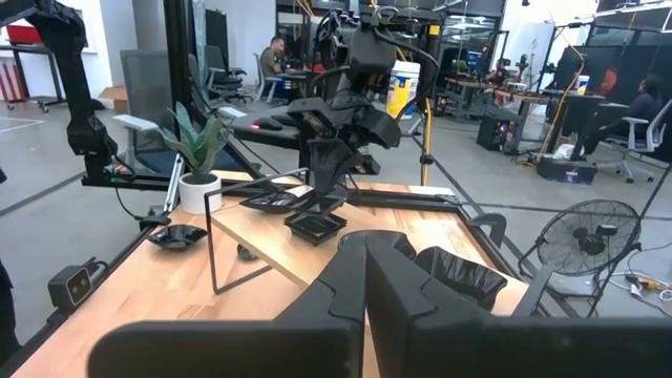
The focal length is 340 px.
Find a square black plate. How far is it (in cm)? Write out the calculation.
Pixel: (316, 227)
Edges: (288, 226), (337, 231)
Apparent size = √((337 - 288)² + (231 - 226)²) = 49 px
Actual size ≈ 6.5 cm
Distance = focal length × actual size / apparent size = 340 × 6.5 / 49 = 45.1 cm
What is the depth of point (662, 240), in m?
2.67
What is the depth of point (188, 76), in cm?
77.6
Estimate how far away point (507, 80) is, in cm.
474.3
